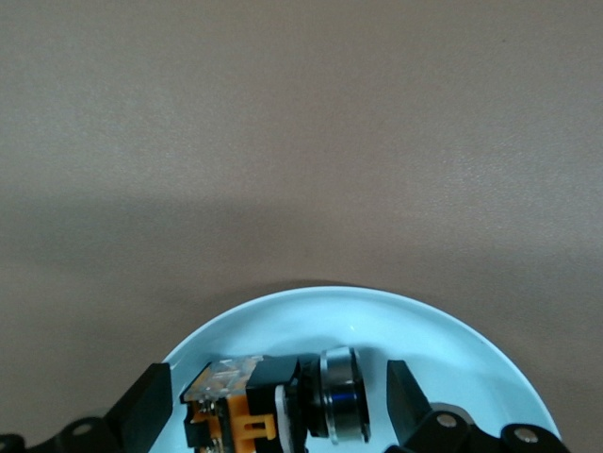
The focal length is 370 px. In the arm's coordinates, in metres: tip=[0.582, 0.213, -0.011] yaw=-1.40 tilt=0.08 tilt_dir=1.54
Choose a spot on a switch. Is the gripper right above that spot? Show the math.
Switch: at (273, 406)
Spot straight below the gripper: (281, 368)
Error right in the picture ≈ 0.003 m
Error up in the picture ≈ 0.005 m, ignoring height (the point only appears below the landing spot because of the viewpoint)
Picture right, in the arm's axes = (cos(yaw), sin(yaw)) = (cos(-1.40), sin(-1.40)) = (0.170, -0.985)
Picture up, in the arm's axes = (-sin(yaw), cos(yaw)) = (0.985, 0.170)
Move = error right * picture right + error up * picture up = 0.003 * (0.170, -0.985) + 0.005 * (0.985, 0.170) = (0.005, -0.002) m
Goal = tip + move = (0.582, 0.213) + (0.005, -0.002) = (0.587, 0.211) m
Distance to move = sqrt(0.005^2 + (-0.002)^2) = 0.005 m
Lined up (within 0.02 m)? 0.005 < 0.02, so yes
